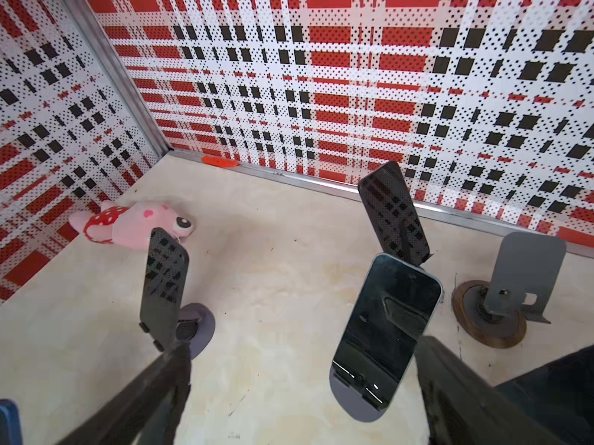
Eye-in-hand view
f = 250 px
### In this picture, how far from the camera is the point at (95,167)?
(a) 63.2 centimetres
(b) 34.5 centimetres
a

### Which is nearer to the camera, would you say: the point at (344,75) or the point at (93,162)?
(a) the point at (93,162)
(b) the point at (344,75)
b

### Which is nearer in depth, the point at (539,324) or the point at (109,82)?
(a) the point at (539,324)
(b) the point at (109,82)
a

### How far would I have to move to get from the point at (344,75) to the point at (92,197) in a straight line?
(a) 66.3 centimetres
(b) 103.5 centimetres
a

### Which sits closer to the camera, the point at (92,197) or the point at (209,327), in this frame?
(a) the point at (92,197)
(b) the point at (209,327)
b

